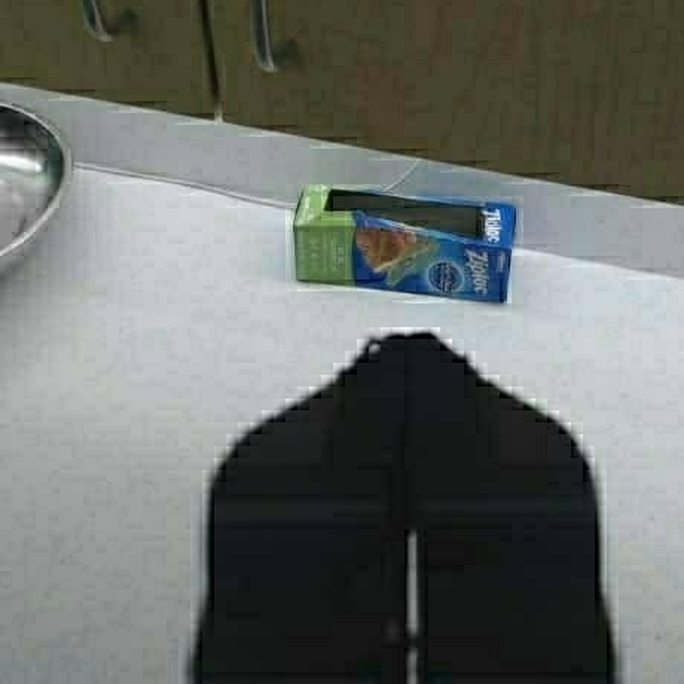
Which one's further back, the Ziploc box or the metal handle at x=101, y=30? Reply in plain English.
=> Of the Ziploc box and the metal handle at x=101, y=30, the one with the larger depth is the Ziploc box.
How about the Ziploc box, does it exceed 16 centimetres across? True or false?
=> False.
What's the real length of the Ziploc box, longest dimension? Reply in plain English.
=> At full length, the Ziploc box measures close to 16.8 centimetres.
